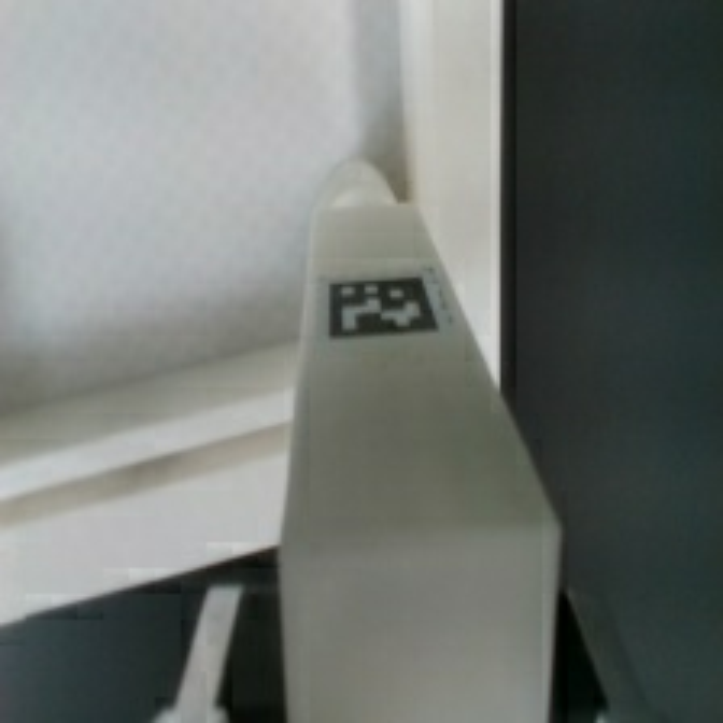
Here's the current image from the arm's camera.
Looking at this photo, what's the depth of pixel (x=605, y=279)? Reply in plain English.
0.208 m.

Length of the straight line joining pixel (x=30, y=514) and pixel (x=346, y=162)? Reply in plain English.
About 0.128 m, straight-line.

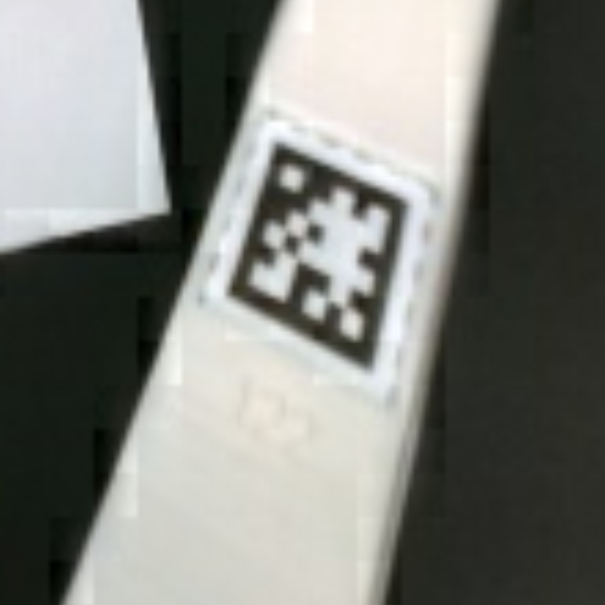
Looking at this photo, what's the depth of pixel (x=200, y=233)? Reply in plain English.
0.163 m.

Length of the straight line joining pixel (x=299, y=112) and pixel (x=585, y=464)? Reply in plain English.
About 0.060 m, straight-line.

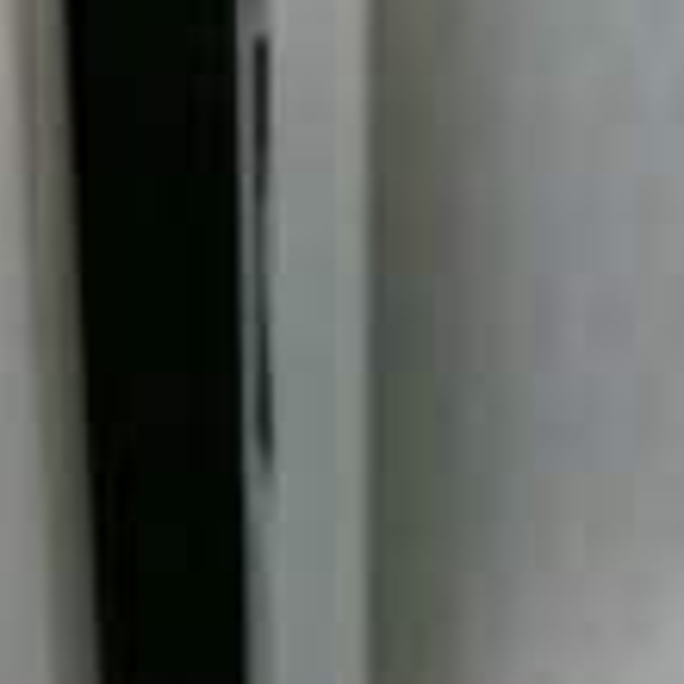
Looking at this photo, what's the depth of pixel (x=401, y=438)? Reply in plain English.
0.082 m.

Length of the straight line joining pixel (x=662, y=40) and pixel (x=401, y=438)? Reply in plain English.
About 0.037 m, straight-line.

